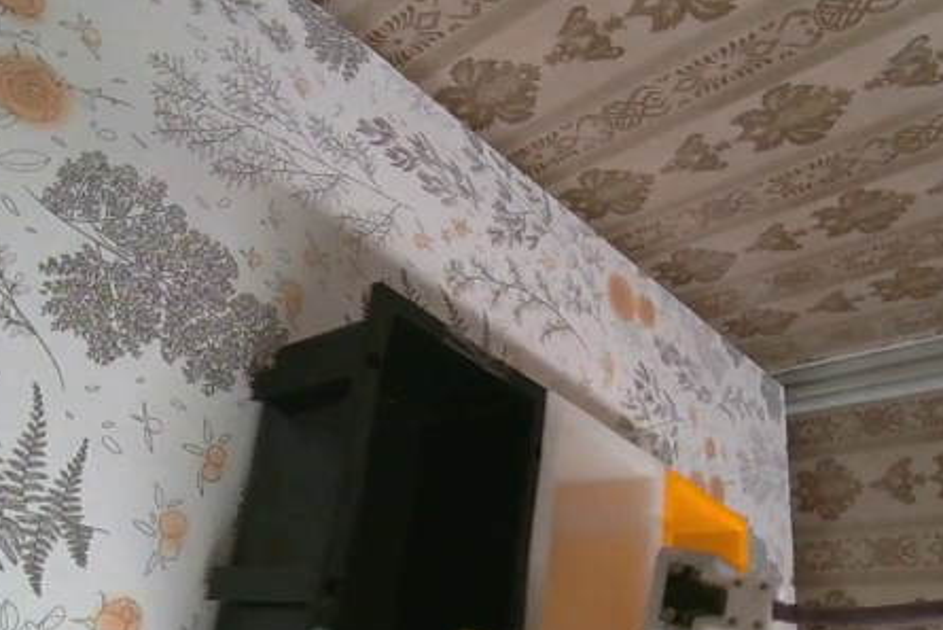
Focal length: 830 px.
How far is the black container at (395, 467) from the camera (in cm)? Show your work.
Actual size: about 12.6 cm
Edge pixels: (244, 500), (529, 534)
Size in pixels = sqrt((529 - 244)^2 + (534 - 500)^2) = 287 px
Depth = focal length * actual size / size in pixels = 830 * 12.6 / 287 = 36.4 cm
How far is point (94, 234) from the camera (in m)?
0.337
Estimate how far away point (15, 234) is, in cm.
31.3
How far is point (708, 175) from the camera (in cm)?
59.2
